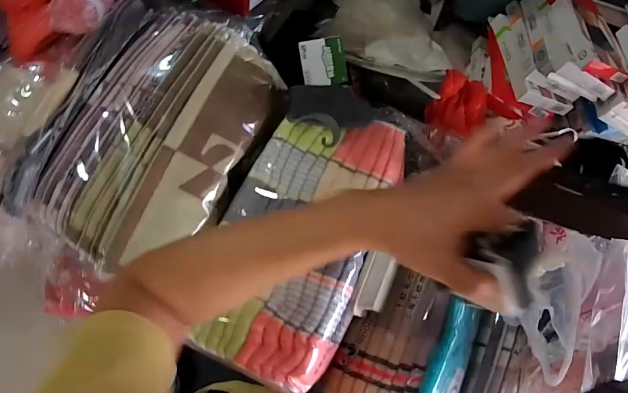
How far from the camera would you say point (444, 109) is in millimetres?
625

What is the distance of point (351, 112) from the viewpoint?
1.548 feet

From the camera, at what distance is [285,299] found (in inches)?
17.08

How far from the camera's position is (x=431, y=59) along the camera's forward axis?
72.2cm

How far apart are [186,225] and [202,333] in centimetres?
12.3

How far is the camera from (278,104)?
524mm

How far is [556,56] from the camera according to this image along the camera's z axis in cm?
52.7

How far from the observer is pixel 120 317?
0.243 metres

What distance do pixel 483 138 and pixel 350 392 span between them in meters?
0.374

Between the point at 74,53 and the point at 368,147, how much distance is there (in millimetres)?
435

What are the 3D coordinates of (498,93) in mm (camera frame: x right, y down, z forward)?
(328, -181, 647)

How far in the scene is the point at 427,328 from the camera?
19.08 inches

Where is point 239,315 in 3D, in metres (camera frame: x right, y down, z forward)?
(-0.081, 0.130, 0.423)

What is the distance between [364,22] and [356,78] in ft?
0.544

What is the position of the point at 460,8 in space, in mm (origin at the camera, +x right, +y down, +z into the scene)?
(324, -415, 783)

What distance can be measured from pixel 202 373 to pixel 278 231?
0.372 meters

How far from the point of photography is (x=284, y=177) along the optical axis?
1.573 feet

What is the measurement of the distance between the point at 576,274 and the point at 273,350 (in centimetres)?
42.6
